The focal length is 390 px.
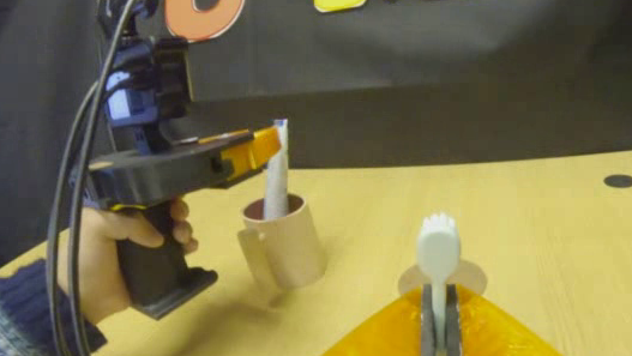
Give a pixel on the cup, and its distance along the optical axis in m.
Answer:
[287, 246], 0.415 m

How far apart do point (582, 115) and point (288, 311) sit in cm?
62.1

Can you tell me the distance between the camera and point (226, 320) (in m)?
0.40

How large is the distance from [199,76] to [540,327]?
919 millimetres

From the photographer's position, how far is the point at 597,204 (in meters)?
0.44

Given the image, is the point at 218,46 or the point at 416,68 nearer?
the point at 416,68

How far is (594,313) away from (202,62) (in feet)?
3.15

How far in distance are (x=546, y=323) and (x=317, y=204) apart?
44.8 centimetres

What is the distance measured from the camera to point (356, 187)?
0.72 meters

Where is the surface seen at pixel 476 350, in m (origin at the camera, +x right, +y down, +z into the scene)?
(0.042, 0.061, 0.098)

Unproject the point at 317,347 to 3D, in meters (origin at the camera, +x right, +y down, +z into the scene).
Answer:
(-0.012, 0.181, 0.335)

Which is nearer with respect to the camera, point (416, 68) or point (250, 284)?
point (250, 284)

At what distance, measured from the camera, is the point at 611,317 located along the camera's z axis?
0.25 metres

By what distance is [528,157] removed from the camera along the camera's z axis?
65.9 centimetres

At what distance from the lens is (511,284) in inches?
13.77

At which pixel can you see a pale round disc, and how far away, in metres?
(474,276), 0.381 metres

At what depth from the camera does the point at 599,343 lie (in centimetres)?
23.3

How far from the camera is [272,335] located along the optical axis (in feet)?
1.19

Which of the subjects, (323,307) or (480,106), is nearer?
(323,307)
